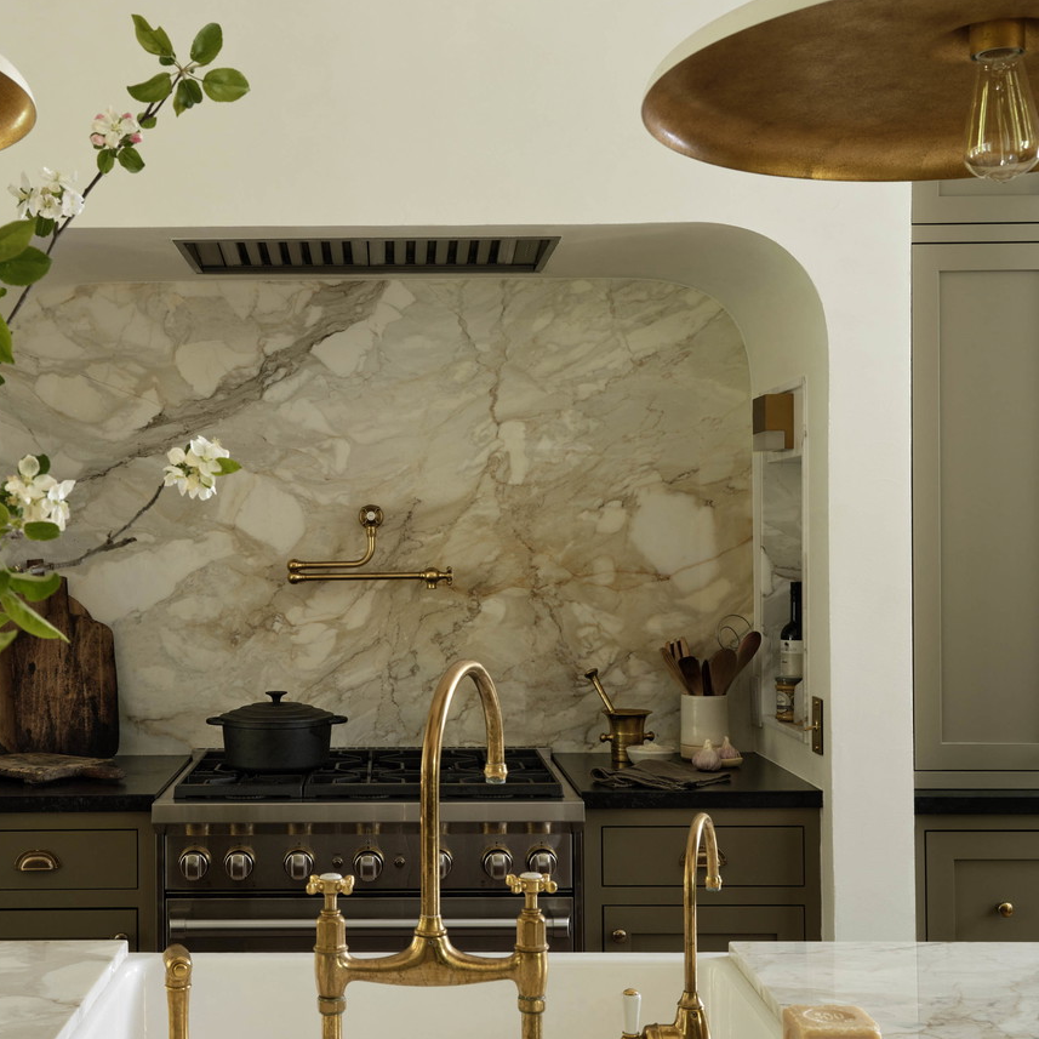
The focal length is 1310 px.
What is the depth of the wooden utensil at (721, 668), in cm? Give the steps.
Edges: (722, 647), (723, 695)
True size ≈ 12.2 cm
Size in pixels = √((723 − 722)² + (695 − 647)²) = 48 px
Distance from the camera = focal length × true size ÷ size in pixels = 1310 × 12.2 ÷ 48 = 333.0 cm
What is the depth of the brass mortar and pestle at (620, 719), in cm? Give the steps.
Edges: (595, 668), (623, 769)
True size ≈ 25.8 cm
Size in pixels = √((623 − 595)² + (769 − 668)²) = 105 px
Distance from the camera = focal length × true size ÷ size in pixels = 1310 × 25.8 ÷ 105 = 321.9 cm
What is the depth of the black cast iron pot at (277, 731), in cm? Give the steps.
Edges: (206, 722), (346, 722)
True size ≈ 32.4 cm
Size in pixels = 346 − 206 = 140 px
Distance from the camera = focal length × true size ÷ size in pixels = 1310 × 32.4 ÷ 140 = 303.2 cm
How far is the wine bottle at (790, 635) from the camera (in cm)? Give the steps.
Edges: (792, 581), (792, 677)
True size ≈ 23.6 cm
Size in pixels = 677 − 581 = 96 px
Distance from the camera = focal length × true size ÷ size in pixels = 1310 × 23.6 ÷ 96 = 322.0 cm
